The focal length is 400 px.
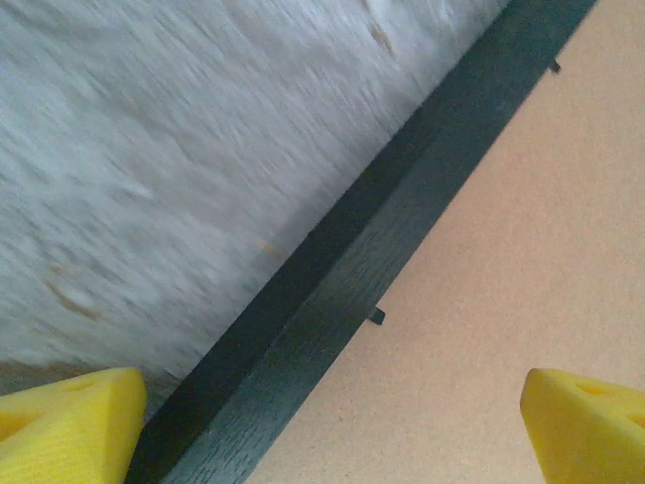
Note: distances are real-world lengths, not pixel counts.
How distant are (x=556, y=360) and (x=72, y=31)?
234 mm

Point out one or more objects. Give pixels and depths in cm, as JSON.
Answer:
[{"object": "board", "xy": [524, 253], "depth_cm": 17.8}, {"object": "desk", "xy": [152, 151], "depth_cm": 10.0}]

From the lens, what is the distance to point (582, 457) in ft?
0.24

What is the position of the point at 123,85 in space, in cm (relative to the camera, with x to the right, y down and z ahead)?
(-5.0, -3.9, 9.6)

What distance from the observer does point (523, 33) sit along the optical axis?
0.458ft

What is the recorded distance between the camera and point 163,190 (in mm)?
102

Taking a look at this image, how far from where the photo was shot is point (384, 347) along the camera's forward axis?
0.453 feet

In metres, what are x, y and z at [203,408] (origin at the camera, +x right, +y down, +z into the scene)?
(-0.030, 0.040, 0.095)

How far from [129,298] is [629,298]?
26.6cm

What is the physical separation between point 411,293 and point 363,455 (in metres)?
0.06

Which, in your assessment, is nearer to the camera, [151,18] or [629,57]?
[151,18]

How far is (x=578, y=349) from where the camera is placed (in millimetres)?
210

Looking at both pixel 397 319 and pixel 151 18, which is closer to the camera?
pixel 151 18

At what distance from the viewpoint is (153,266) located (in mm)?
102

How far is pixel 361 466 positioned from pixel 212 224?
0.321 feet

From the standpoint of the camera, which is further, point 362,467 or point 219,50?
point 362,467

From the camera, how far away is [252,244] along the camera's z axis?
0.377ft

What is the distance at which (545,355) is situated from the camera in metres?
0.20
